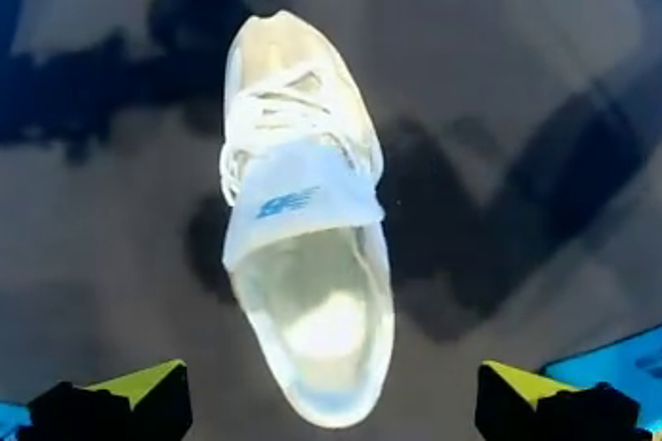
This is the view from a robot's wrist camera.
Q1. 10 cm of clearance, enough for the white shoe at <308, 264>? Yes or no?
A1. Yes.

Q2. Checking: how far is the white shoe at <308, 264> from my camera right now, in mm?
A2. 234 mm.

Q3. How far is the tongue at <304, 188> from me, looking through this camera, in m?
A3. 0.174 m.

